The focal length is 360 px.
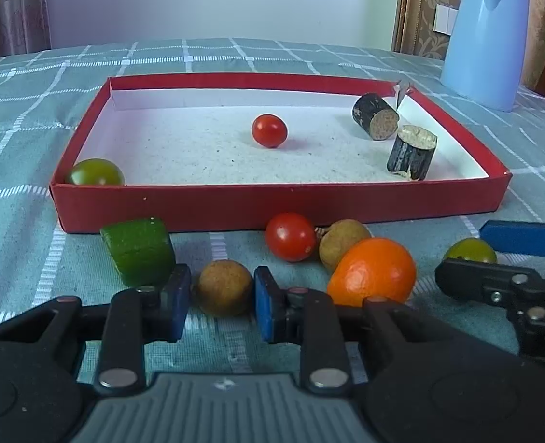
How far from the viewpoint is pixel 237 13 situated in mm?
1006

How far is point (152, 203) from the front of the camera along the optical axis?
0.17 meters

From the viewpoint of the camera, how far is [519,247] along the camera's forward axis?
0.18 meters

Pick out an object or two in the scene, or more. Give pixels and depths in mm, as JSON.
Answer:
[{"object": "blue kettle", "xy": [485, 37], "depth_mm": 449}, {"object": "brown ball", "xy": [223, 287], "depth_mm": 142}, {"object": "red tray", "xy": [283, 203], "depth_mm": 190}, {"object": "red tomato", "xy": [269, 130], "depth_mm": 267}, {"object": "orange", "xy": [372, 272], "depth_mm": 138}, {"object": "green chunk", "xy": [139, 251], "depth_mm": 150}]

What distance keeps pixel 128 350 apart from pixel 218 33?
3.854 ft

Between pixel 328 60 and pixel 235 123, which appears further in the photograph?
pixel 328 60

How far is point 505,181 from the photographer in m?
0.23

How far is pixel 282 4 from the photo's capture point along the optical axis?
38.98 inches

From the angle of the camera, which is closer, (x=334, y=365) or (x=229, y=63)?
(x=334, y=365)

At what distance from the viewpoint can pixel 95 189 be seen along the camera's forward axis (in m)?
0.16

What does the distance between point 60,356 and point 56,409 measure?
0.02 m

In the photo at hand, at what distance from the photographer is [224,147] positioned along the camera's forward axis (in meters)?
0.27

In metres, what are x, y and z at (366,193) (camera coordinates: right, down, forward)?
(0.053, -0.015, 0.198)

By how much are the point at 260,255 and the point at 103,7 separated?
3.944 ft

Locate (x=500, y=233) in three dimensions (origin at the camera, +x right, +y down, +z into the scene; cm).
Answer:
(13.8, 1.0, 18.5)

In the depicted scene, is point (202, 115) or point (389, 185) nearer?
point (389, 185)

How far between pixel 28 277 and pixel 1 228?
5.0 cm

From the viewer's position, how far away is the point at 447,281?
0.16 m
